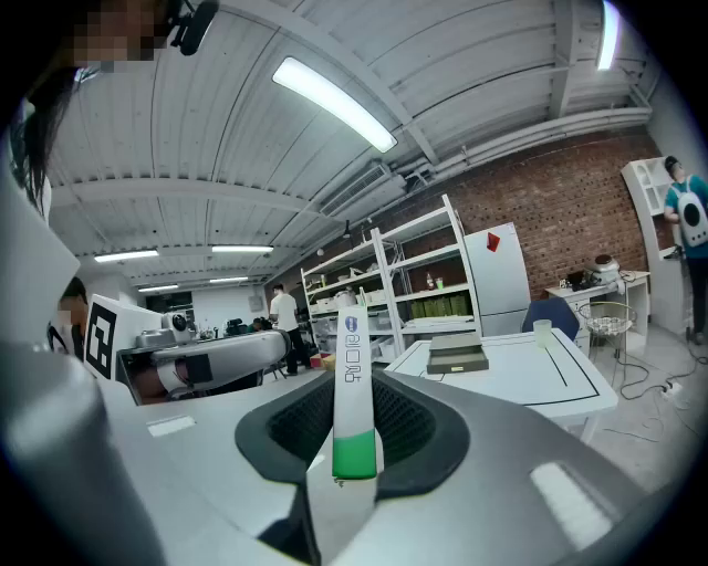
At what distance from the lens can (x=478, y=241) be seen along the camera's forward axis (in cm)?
142.8

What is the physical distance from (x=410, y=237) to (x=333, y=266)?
1555 mm

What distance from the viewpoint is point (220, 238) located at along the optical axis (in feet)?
9.362

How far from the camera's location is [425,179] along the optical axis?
2.130 metres

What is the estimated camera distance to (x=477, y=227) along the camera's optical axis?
1871mm

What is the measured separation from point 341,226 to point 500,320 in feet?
10.425

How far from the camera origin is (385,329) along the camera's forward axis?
2264 mm

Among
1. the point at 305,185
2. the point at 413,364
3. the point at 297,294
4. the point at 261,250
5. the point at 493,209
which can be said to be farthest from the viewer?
the point at 297,294

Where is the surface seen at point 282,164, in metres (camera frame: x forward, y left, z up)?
(1.695, 0.881, 1.471)

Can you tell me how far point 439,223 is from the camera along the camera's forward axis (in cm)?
203.0

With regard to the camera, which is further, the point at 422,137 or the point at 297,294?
the point at 297,294

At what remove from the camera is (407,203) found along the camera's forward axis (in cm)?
249.5

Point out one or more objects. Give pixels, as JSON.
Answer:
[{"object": "white table", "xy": [531, 381]}, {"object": "open box", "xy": [456, 359]}]

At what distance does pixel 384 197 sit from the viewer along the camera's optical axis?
2.406 metres

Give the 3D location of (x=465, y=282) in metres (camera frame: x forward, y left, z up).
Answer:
(2.039, -1.499, 0.027)

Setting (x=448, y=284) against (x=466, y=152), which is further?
(x=448, y=284)

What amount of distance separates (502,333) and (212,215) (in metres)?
4.200

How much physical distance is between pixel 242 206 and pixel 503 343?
329.8 centimetres
